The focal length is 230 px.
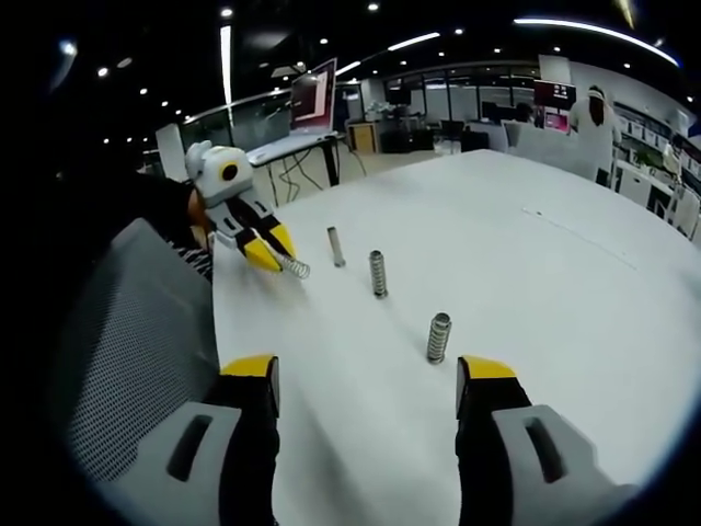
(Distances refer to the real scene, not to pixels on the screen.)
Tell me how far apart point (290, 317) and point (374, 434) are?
16.5cm

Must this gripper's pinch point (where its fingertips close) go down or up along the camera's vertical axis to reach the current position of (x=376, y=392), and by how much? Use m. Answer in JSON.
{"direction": "down", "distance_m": 0.051}

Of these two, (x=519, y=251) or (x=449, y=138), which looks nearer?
(x=519, y=251)

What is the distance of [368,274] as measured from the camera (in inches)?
12.06

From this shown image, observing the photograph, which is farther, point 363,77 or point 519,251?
point 363,77

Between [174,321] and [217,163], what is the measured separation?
20.0 centimetres

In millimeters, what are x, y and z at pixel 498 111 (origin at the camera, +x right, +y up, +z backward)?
(2654, 2805, -3148)

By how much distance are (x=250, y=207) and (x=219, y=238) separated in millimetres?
59

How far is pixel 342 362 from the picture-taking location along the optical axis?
0.204 metres

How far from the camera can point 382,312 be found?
24.8 centimetres

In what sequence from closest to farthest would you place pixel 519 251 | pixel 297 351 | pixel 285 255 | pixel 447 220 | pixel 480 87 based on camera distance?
pixel 297 351 < pixel 285 255 < pixel 519 251 < pixel 447 220 < pixel 480 87

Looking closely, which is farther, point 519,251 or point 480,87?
point 480,87

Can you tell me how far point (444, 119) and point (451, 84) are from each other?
0.879 meters

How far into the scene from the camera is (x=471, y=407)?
0.070 m

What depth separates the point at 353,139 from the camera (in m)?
4.704

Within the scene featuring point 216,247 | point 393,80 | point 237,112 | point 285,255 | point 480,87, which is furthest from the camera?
point 393,80

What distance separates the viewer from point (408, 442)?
132 millimetres

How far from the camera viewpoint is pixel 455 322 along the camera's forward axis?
8.61 inches

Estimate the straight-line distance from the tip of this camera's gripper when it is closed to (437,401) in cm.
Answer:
8.7

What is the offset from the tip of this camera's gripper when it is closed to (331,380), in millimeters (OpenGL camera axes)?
(-29, -48, -63)

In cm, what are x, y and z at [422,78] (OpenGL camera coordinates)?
(144.3, 412.1, -397.5)

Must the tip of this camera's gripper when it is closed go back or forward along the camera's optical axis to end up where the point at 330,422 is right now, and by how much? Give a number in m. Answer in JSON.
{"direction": "forward", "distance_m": 0.029}

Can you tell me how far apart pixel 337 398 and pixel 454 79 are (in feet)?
18.224

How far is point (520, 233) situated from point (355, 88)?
590.6cm

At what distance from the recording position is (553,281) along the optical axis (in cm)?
22.9

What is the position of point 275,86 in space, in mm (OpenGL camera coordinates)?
(-1886, 3917, -3936)

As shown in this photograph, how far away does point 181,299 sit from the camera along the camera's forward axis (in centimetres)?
25.3
